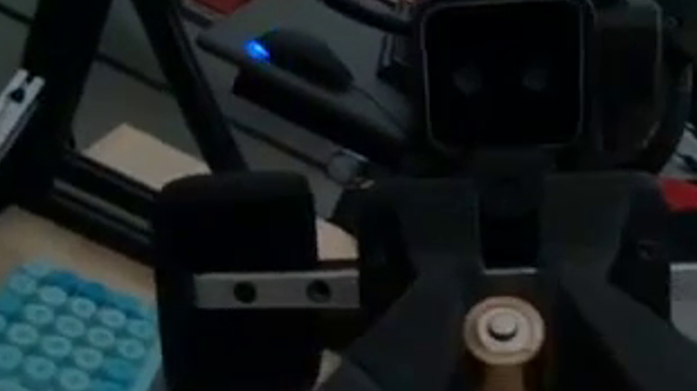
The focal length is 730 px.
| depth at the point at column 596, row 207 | 0.163 m |
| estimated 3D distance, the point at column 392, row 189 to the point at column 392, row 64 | 0.824 m |
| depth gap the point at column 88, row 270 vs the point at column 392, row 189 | 0.373 m |
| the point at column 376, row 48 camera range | 1.035 m |
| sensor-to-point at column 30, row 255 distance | 0.539 m |
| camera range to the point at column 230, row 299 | 0.197 m |
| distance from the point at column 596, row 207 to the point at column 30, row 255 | 0.469 m |
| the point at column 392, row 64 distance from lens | 0.981 m |
